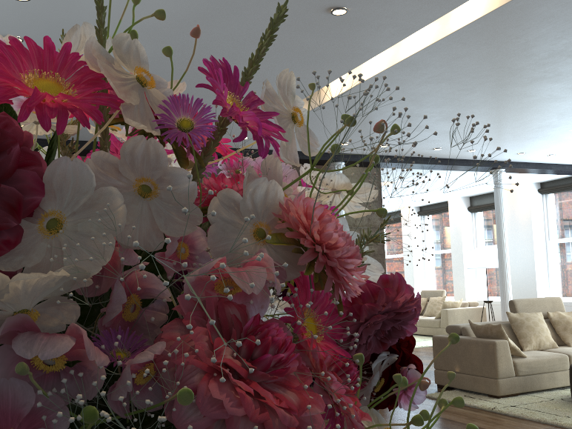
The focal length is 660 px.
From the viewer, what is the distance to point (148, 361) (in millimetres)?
318

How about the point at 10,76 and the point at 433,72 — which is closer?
the point at 10,76

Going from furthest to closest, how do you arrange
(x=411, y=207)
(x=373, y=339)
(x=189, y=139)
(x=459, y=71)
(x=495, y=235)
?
(x=411, y=207)
(x=495, y=235)
(x=459, y=71)
(x=373, y=339)
(x=189, y=139)

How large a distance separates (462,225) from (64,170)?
15.0 metres

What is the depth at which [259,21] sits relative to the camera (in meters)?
4.40

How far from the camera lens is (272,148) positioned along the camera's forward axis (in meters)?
8.56

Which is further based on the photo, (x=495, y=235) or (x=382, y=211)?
(x=495, y=235)

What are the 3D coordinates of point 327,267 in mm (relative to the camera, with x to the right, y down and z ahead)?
(25, 32, 393)

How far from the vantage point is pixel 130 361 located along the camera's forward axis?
0.30 m

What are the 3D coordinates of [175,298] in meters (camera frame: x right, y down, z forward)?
(-0.08, 0.06, 0.44)

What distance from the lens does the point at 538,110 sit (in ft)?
23.6

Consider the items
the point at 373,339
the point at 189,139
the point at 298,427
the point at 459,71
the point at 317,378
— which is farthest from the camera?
the point at 459,71

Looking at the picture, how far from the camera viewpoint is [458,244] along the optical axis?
1485 cm

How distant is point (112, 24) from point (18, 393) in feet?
14.4

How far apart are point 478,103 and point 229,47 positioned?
307 cm

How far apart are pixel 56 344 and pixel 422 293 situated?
49.1ft

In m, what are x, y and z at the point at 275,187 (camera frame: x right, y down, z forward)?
(-0.01, -0.02, 0.41)

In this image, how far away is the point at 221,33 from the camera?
15.0 ft

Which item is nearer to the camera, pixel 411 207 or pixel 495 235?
pixel 495 235

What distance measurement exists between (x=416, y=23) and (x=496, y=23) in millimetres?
569

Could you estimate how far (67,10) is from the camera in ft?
13.4

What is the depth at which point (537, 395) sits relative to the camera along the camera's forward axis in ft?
21.7

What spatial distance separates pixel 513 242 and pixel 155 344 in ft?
45.5
